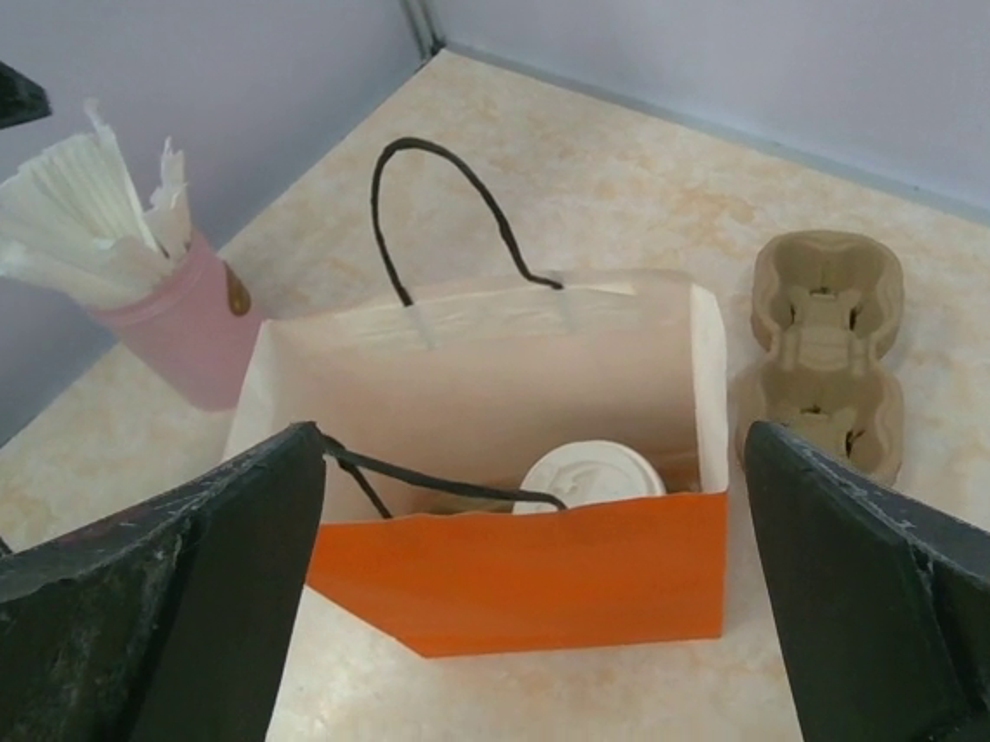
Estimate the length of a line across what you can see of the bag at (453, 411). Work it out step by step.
Real span ≈ 24.4 cm
Endpoints: (277, 320), (726, 554)
Span in the image = sqrt((726 - 277)^2 + (554 - 320)^2) = 506 px
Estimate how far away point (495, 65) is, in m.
0.923
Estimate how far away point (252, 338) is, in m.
0.662
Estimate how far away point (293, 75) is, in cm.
86.7
